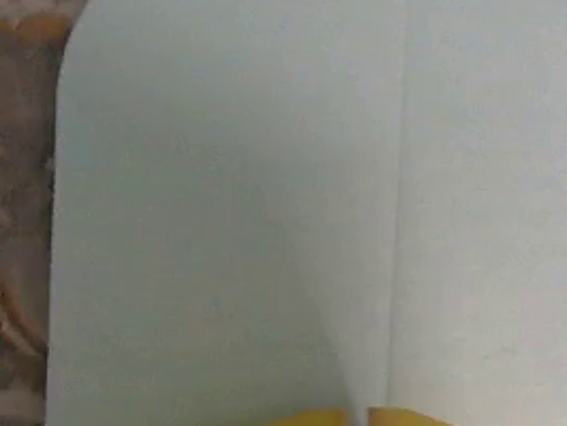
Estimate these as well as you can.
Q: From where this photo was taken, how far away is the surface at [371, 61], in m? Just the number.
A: 0.094
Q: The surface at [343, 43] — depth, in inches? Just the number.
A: 3.6
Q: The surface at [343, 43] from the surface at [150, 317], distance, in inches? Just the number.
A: 1.4
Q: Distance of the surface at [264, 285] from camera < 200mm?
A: Yep
